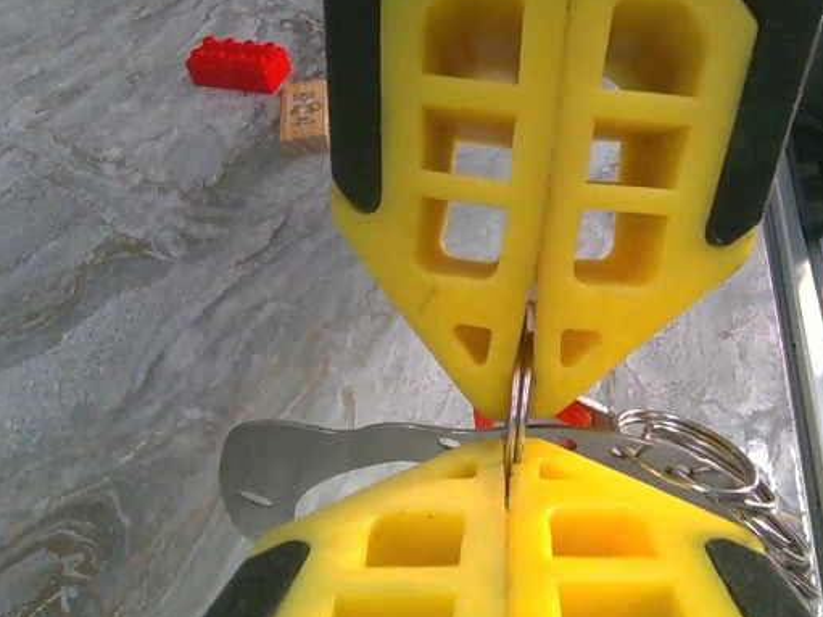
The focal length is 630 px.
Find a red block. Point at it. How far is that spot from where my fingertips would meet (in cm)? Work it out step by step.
Where the fingertips would meet: at (503, 477), depth: about 9.3 cm
Red block: at (255, 68), depth: about 43.6 cm
Forward = object depth - fingertip depth = 43.6 - 9.3 = 34.3 cm
Right of the fingertips: about -16.7 cm
Down from the fingertips: about -15.3 cm
Distance = sqrt(forward^2 + right^2 + down^2) = sqrt(34.3^2 + (-16.7)^2 + (-15.3)^2) = 41.1 cm
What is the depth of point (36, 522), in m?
0.26
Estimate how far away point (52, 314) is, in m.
0.32
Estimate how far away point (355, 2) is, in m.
0.07
